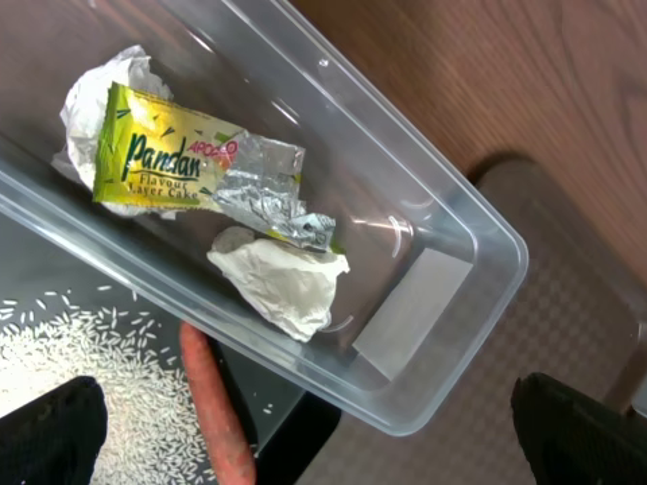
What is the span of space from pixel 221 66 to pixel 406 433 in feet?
0.78

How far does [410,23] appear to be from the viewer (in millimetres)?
311

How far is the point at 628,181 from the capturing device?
42.1 cm

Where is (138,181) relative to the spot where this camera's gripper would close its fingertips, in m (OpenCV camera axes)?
(-0.089, -0.065, 0.121)

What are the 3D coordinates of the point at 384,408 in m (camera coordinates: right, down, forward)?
(0.034, 0.093, 0.245)

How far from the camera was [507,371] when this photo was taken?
0.40 meters

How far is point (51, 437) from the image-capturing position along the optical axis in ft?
0.24

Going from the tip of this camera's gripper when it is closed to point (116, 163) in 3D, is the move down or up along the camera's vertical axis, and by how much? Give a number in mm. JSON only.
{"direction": "up", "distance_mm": 72}

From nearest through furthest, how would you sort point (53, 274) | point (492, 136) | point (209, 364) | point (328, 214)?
1. point (53, 274)
2. point (209, 364)
3. point (328, 214)
4. point (492, 136)

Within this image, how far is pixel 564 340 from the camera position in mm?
422

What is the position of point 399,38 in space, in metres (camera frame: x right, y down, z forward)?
(0.053, -0.144, 0.309)

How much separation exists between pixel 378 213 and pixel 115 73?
7.57 inches

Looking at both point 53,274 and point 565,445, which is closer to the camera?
point 565,445

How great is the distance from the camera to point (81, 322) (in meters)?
0.26

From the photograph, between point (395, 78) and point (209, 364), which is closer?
point (209, 364)

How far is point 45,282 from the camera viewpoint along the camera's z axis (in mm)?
245

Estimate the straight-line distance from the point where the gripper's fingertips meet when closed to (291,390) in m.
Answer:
0.24

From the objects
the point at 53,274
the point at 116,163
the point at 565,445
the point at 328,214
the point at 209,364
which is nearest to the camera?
the point at 565,445

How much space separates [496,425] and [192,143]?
0.36 metres

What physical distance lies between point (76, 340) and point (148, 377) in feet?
0.17

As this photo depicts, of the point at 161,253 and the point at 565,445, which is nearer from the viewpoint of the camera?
the point at 565,445

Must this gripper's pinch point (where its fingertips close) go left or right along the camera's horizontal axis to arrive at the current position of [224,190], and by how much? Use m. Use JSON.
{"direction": "left", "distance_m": 0.051}

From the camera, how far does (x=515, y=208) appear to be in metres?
0.37

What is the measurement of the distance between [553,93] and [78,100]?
1.162 ft

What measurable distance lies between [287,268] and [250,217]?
3.9cm

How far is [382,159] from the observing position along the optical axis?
0.25m

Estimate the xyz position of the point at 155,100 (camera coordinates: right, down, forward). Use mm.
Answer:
(-83, -70, 212)
